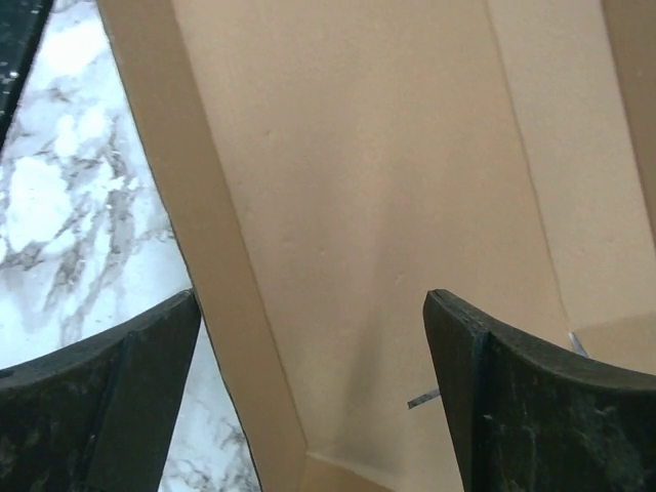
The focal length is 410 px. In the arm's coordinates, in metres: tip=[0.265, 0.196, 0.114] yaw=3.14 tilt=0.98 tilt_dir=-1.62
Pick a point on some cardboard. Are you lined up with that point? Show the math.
Cardboard: pixel (335, 148)
Going straight down, the gripper lands at: (306, 294)
Error right in the picture: about 0.017 m
Error up in the picture: about 0.084 m
Picture right, in the arm's axes = (cos(yaw), sin(yaw)) = (cos(3.14), sin(3.14)) = (-1.000, 0.002)
Picture up, in the arm's axes = (-sin(yaw), cos(yaw)) = (-0.002, -1.000)
Move = error right * picture right + error up * picture up = 0.017 * (-1.000, 0.002) + 0.084 * (-0.002, -1.000) = (-0.017, -0.084) m
New position = tip + move = (0.265, 0.196) + (-0.017, -0.084) = (0.248, 0.112) m
Length of the move = sqrt((-0.017)^2 + (-0.084)^2) = 0.086 m
Lined up (within 0.02 m)? 0.086 >= 0.02, so no
